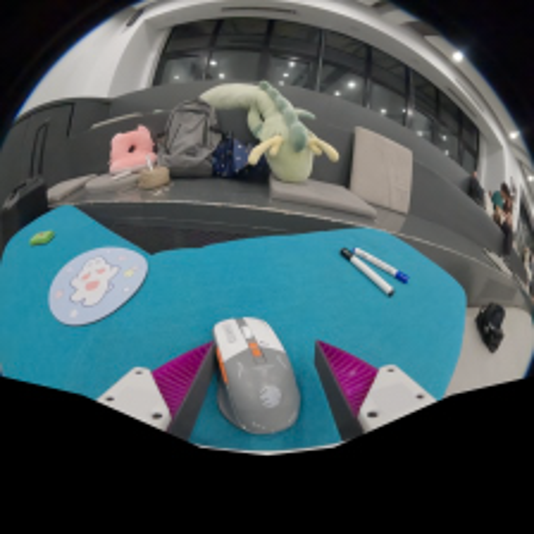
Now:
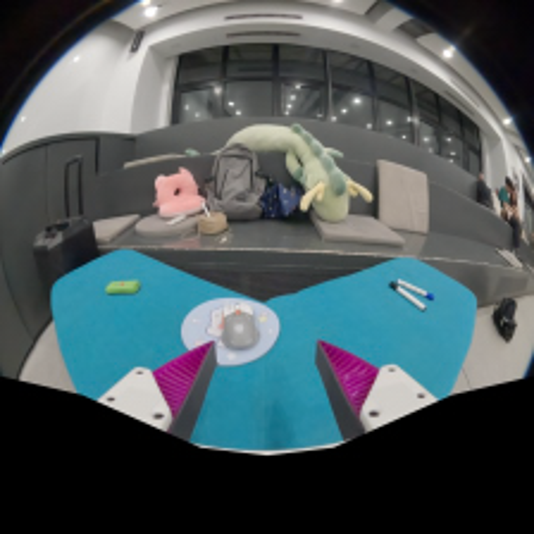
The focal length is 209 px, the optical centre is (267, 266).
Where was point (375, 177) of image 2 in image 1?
[351, 144]
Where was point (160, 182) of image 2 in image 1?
[116, 139]
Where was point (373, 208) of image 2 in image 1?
[345, 177]
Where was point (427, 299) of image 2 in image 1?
[398, 280]
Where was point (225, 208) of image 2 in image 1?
[171, 163]
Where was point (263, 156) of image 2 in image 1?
[224, 112]
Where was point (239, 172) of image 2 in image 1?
[193, 127]
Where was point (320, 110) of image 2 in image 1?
[307, 84]
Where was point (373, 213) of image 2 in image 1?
[344, 182]
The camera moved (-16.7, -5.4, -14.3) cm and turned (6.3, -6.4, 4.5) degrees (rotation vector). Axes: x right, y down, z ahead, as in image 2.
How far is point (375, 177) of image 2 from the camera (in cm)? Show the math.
In image 1: (351, 144)
Lens distortion: too large to triangulate
Depth by eye ≈ 118.2 cm
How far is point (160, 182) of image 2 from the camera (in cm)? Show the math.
In image 1: (116, 139)
Lens distortion: too large to triangulate
Depth by eye ≈ 106.9 cm
